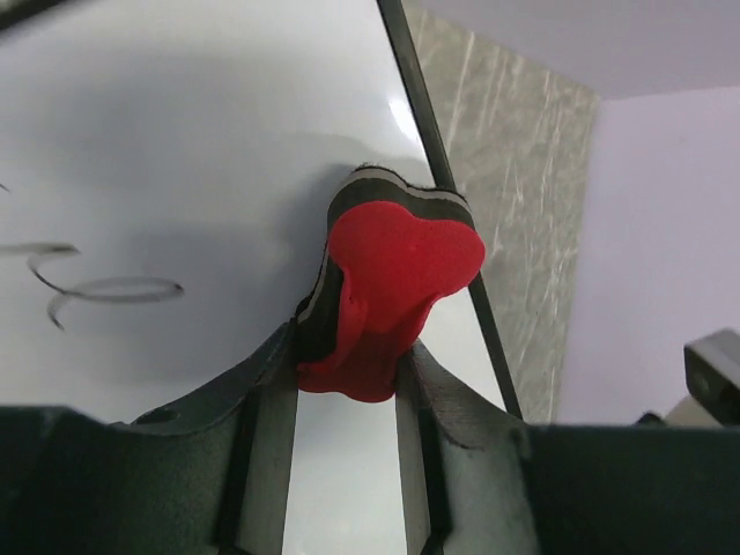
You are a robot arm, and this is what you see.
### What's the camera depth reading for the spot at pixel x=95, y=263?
Approximately 5.1 inches.

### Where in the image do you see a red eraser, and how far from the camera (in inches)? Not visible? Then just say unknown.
x=400, y=272, 4.3 inches

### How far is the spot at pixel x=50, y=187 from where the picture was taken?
Around 4.7 inches.

